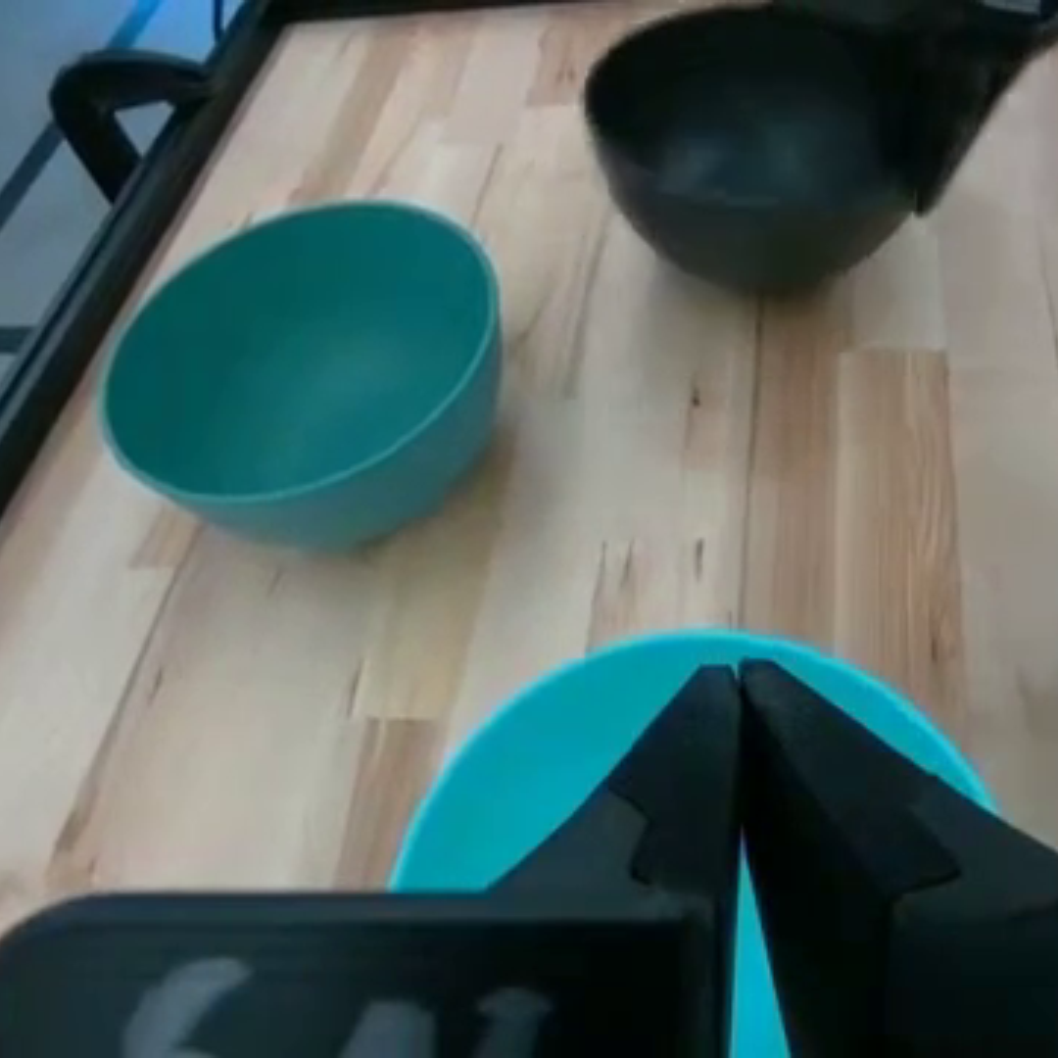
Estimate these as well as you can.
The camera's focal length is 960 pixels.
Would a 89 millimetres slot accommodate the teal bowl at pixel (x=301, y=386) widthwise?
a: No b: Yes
a
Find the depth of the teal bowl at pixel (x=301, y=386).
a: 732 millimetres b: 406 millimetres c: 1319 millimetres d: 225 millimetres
b
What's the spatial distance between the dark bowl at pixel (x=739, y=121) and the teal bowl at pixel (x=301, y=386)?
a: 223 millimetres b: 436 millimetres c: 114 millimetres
a
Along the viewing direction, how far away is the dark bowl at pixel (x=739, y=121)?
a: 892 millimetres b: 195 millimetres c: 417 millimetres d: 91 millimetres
c
